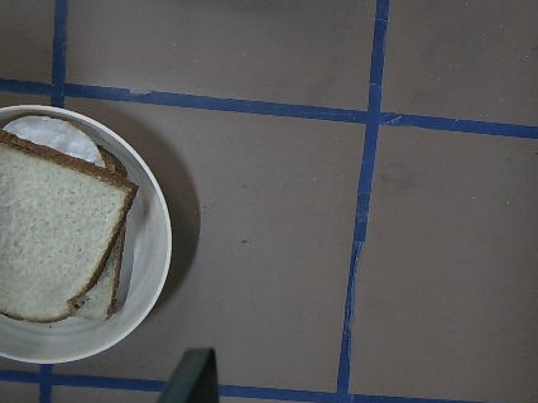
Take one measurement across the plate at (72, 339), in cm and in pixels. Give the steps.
Physical size ≈ 19.8 cm
Edge pixels: (56, 109), (56, 361)
Size in the image = 361 - 109 = 252 px
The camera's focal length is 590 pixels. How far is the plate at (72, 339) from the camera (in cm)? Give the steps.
Depth = focal length × physical size / size in the image = 590 × 19.8 / 252 = 46.4 cm
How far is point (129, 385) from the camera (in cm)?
48.0
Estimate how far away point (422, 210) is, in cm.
47.1
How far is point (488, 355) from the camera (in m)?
0.488
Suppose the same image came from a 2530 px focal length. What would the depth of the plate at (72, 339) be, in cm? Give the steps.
Depth = focal length × physical size / size in the image = 2530 × 19.8 / 252 = 198.8 cm
